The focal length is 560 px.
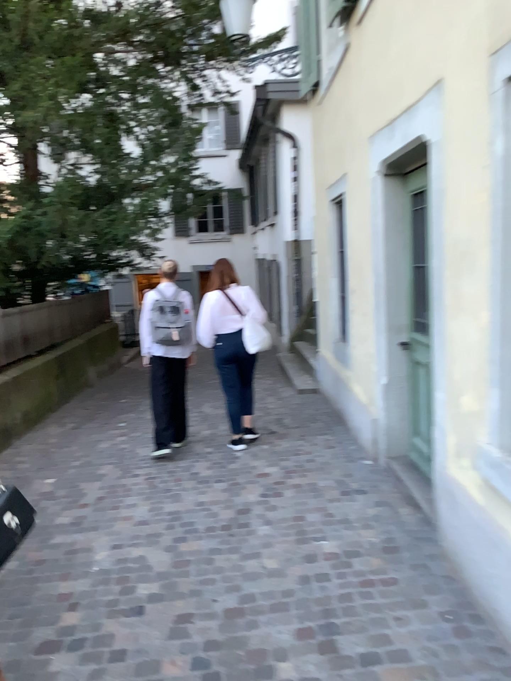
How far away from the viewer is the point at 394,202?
3.73 metres

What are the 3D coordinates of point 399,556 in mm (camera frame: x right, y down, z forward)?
(731, 1127, 2850)

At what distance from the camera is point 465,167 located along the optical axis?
2.34m

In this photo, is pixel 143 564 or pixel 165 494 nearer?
pixel 143 564

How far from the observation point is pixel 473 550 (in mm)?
2436

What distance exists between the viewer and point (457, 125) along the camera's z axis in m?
2.40

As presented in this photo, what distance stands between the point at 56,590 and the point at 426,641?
179cm

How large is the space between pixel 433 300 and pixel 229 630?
7.14 ft

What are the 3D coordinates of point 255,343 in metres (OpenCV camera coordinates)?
(0.01, 0.09, 4.83)

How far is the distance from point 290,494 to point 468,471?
1533 mm

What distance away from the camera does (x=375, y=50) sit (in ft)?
12.2

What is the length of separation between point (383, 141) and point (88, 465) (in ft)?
11.4

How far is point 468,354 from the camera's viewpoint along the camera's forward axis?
8.16 feet

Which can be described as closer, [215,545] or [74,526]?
[215,545]

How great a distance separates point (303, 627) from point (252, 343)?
8.95 ft

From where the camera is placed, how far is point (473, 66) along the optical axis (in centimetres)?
224

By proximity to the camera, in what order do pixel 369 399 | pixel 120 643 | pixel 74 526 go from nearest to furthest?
pixel 120 643 → pixel 74 526 → pixel 369 399

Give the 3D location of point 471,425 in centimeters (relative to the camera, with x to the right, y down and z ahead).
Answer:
(96, 41, 251)

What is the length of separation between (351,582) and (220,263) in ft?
9.73

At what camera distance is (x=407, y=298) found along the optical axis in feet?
12.6

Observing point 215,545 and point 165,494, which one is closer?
point 215,545

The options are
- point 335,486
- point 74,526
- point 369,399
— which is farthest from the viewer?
point 369,399

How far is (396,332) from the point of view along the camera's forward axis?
12.8 ft
